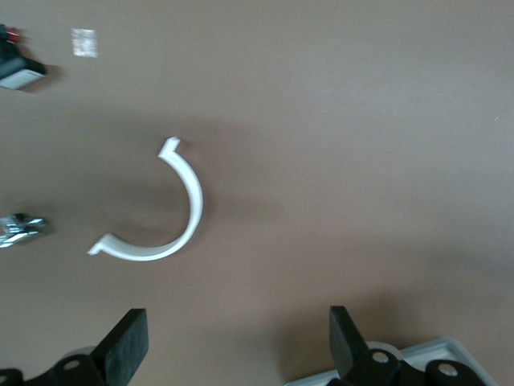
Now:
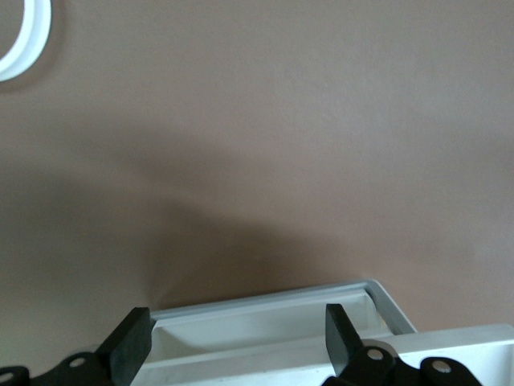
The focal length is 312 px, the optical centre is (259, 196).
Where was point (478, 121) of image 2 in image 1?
out of view
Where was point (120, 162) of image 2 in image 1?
[253, 287]
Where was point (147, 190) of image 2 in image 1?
[274, 303]
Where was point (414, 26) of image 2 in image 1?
[461, 167]
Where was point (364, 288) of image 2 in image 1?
[447, 346]
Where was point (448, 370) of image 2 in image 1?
on the gripper
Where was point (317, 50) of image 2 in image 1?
[392, 193]
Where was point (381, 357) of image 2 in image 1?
on the gripper
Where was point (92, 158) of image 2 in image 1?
[233, 288]
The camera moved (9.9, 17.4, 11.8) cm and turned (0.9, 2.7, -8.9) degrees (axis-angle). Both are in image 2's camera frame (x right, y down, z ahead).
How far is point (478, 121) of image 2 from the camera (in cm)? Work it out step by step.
Same point in image 1: out of view, so can't triangulate
Depth ≈ 32.3 cm
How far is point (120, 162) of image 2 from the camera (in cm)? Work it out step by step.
Same point in image 1: (253, 287)
Lens distortion: small
Corrected for the turn = (253, 287) rotated by (-0.9, -2.7, 8.9) degrees = (224, 289)
Shift in y = 289 - 162 = 127 px
Pixels from centre = 289 - 196 = 93 px
Depth = (focal length × move down - pixels from centre × move ahead) / shift = (312 × 17.4 - 93 × 11.8) / 127 = (5428.8 - 1097.4) / 127 = 4331.4 / 127 = 34.1 cm
